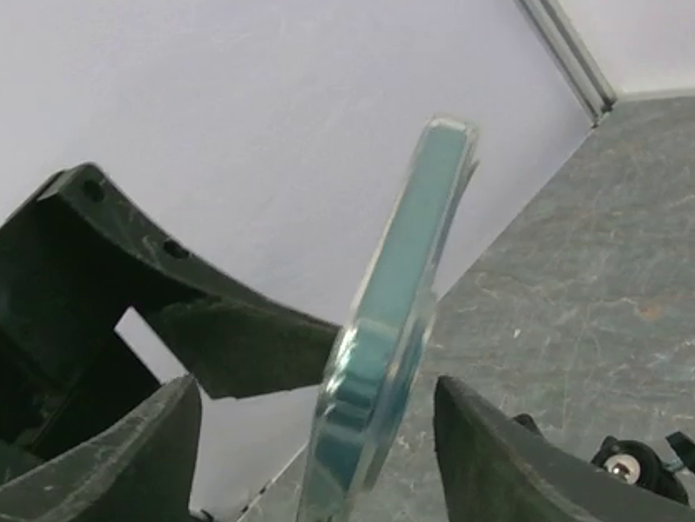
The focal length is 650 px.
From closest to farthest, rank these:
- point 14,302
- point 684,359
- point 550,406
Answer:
1. point 14,302
2. point 684,359
3. point 550,406

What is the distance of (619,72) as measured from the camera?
809 mm

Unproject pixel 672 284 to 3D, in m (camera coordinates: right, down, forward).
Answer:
(0.262, 0.019, 0.531)

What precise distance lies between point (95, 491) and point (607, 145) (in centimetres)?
76.2

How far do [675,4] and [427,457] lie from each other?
1.685 ft

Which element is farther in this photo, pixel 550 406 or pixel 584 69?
pixel 584 69

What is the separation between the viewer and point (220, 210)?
0.726 meters

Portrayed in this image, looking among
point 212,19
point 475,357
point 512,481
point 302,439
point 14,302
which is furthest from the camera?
point 302,439

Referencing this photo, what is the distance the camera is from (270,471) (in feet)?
2.600

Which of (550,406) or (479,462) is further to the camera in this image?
(550,406)

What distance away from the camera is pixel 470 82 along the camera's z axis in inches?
31.86

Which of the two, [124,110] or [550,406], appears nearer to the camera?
[550,406]

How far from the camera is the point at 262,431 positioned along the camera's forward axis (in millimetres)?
781

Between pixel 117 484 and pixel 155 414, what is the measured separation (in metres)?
0.028

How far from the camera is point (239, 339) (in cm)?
22.3

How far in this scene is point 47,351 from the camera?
0.650 ft

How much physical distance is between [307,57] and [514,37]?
26.7 centimetres

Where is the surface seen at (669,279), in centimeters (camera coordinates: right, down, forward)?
(26.2, 1.5, 53.6)

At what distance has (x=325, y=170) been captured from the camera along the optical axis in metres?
0.762

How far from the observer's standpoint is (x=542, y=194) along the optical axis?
0.768 meters

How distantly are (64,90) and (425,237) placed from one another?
63.7 cm

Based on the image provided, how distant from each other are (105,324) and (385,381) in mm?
152

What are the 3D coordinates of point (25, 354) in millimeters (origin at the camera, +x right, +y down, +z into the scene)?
(-98, 28, 193)
